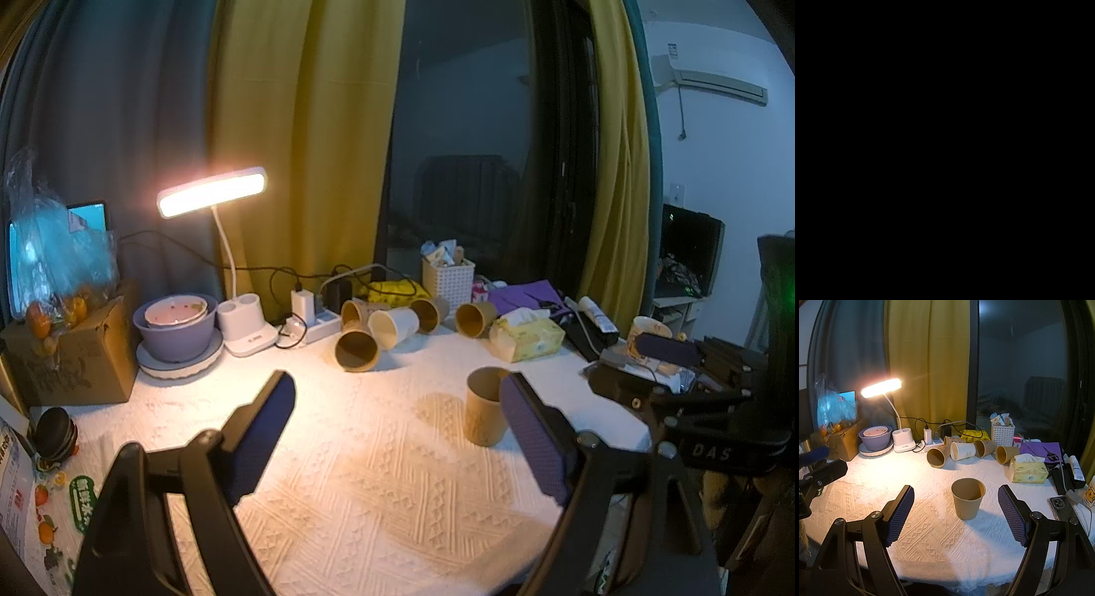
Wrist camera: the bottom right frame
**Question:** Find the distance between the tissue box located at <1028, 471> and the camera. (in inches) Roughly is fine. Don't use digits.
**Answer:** Fourteen inches.

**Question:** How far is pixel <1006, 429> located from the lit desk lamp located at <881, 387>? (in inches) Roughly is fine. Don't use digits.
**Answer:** Twenty inches.

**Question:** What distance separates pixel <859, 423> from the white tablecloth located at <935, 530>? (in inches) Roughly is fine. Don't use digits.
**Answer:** Twenty-three inches.

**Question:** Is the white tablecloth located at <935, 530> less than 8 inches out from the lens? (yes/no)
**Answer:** No.

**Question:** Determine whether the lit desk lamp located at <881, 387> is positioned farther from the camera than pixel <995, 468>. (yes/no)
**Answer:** No.

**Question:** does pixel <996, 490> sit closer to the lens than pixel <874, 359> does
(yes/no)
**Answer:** Yes.

